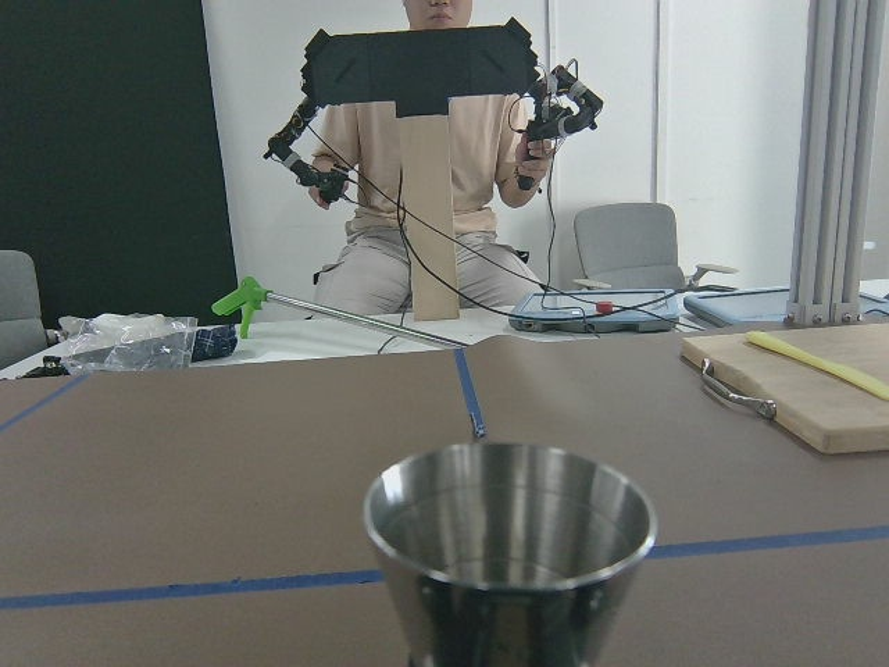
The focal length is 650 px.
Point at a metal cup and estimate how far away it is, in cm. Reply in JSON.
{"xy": [510, 548], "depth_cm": 27.0}
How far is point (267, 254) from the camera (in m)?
2.533
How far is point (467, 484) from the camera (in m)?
0.278
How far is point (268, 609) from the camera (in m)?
0.297
